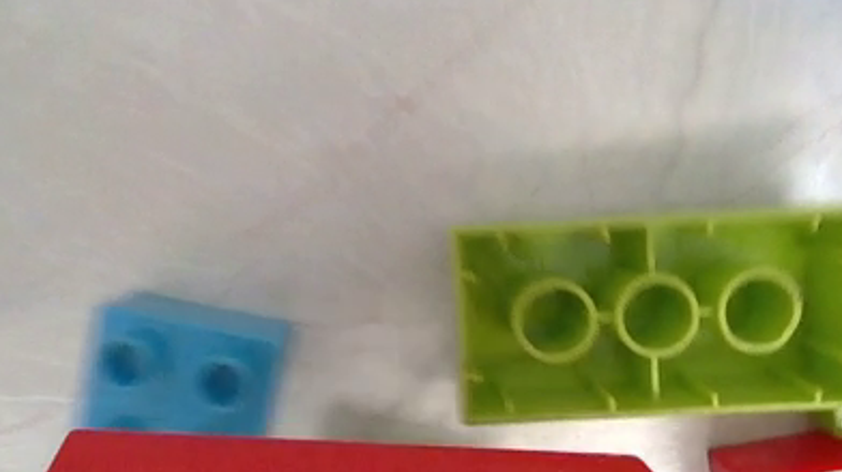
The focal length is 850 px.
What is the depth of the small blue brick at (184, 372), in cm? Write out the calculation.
True span: about 3.1 cm
Edge pixels: (90, 354), (275, 391)
Span in pixels = sqrt((275 - 90)^2 + (391 - 354)^2) = 189 px
Distance = focal length * true span / span in pixels = 850 * 3.1 / 189 = 13.9 cm
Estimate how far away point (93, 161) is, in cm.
15.6
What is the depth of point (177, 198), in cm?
15.6
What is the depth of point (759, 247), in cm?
13.4
